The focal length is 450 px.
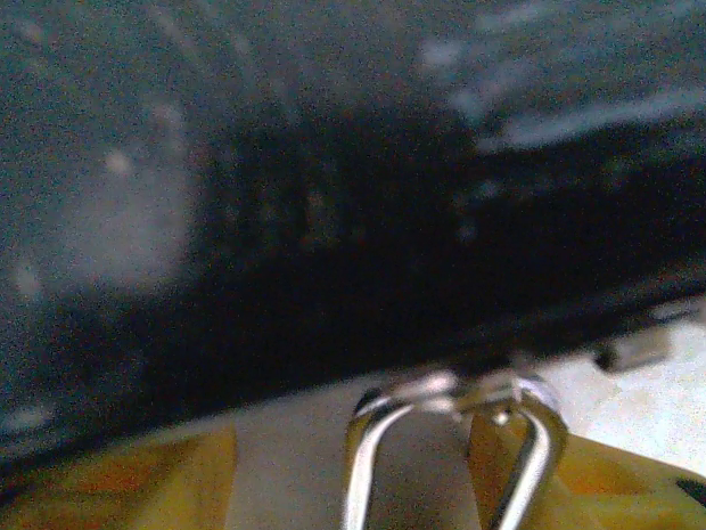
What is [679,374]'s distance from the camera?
98mm

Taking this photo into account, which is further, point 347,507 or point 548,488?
point 347,507

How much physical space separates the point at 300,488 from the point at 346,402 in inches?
0.78

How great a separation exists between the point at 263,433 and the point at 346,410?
18 mm

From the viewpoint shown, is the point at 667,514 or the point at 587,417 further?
the point at 587,417

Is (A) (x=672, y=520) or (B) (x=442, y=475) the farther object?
(B) (x=442, y=475)

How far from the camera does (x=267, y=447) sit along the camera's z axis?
95mm

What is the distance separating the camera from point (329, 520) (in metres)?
0.091

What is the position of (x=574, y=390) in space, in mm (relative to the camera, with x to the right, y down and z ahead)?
(48, 27, 97)

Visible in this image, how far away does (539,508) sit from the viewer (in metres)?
0.060

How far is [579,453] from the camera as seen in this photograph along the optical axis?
0.073m

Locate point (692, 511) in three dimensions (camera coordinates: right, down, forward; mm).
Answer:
(43, 31, 57)

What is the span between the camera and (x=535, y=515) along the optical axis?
6.1cm

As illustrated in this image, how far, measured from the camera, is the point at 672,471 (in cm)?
6.7

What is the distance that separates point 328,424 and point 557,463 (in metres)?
0.046

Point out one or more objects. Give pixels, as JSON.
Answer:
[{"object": "padlock", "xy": [437, 390]}]

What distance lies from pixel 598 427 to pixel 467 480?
0.100 ft

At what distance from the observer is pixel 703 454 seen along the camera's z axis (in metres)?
0.095
